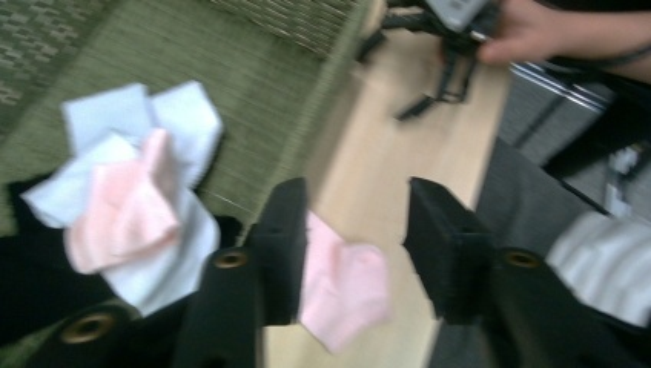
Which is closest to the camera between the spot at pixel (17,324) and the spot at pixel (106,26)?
Weighing the spot at pixel (17,324) against the spot at pixel (106,26) for camera distance, the nearer is the spot at pixel (17,324).
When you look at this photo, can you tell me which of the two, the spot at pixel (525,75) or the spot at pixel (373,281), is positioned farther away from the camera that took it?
Checking the spot at pixel (525,75) against the spot at pixel (373,281), the farther from the camera turns out to be the spot at pixel (525,75).
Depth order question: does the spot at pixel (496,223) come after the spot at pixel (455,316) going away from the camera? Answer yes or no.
Yes.
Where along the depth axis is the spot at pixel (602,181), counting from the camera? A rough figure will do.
The spot at pixel (602,181) has a depth from the camera of 1160 mm.
